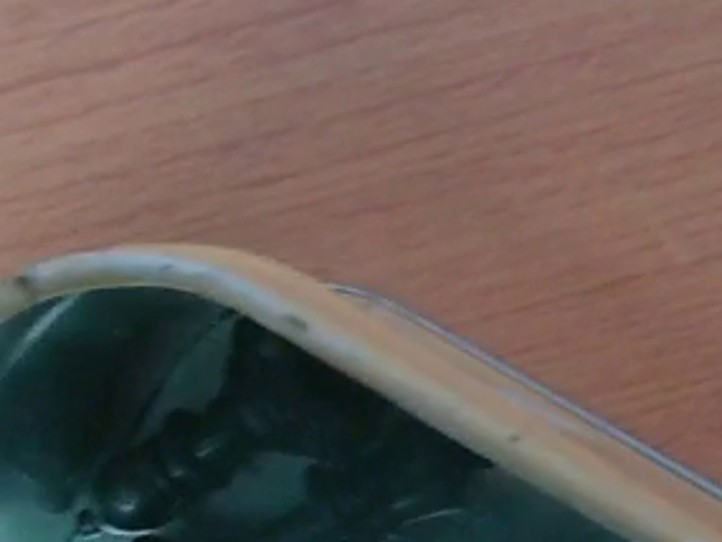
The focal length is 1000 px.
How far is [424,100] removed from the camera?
12.3 centimetres

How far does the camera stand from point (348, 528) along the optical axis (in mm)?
109

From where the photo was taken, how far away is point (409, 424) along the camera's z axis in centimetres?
10.6

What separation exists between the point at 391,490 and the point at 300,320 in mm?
48

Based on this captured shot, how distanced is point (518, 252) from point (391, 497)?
0.033m

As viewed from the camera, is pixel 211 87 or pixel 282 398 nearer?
pixel 282 398

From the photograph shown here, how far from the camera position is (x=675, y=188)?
4.58 inches

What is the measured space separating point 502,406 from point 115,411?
6.2 cm

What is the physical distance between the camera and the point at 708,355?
0.114 m

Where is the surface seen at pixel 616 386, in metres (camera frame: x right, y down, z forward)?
(0.031, 0.014, 0.116)

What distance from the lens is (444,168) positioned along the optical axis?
12.2cm

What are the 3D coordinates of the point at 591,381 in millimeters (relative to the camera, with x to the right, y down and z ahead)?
(28, 13, 117)

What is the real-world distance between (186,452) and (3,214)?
43 mm

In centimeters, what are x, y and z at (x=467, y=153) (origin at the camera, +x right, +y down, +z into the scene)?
(1.3, -1.4, 12.1)

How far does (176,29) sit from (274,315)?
7.4 centimetres

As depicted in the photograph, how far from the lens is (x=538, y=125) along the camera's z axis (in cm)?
12.0

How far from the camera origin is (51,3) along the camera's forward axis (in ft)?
0.434

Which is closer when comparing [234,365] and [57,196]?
[234,365]

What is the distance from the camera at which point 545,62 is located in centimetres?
12.0

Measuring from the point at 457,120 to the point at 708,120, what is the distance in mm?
30
